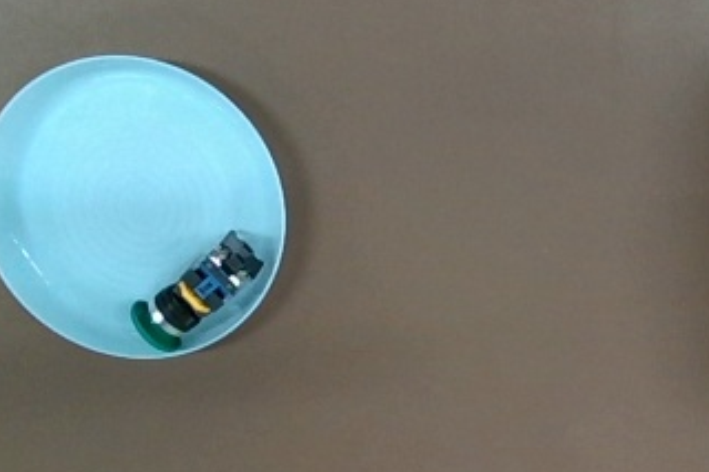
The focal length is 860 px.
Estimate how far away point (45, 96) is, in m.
0.505
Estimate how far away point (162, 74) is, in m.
0.500
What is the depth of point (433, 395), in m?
0.564
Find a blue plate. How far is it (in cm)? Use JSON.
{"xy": [118, 165], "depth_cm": 52.1}
